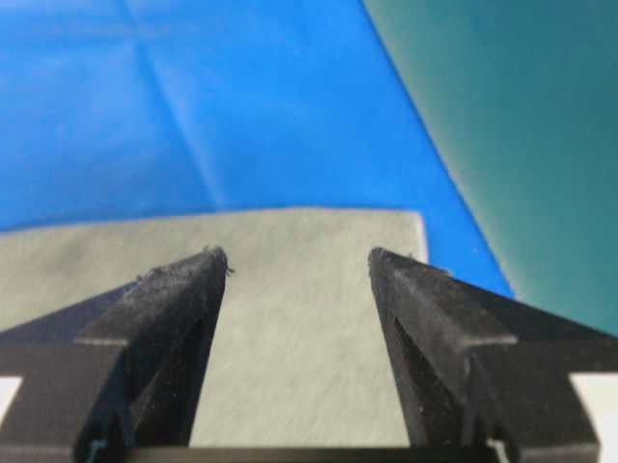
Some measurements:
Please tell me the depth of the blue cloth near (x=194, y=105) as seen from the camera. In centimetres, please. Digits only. 39.0
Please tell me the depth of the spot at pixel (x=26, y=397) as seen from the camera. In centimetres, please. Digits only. 8.1
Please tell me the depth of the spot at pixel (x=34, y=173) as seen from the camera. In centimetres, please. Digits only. 35.4
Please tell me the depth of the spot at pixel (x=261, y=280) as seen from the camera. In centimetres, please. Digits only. 35.5
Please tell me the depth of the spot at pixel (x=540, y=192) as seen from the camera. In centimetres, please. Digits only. 39.6
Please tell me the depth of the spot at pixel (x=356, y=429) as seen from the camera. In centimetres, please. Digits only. 33.7
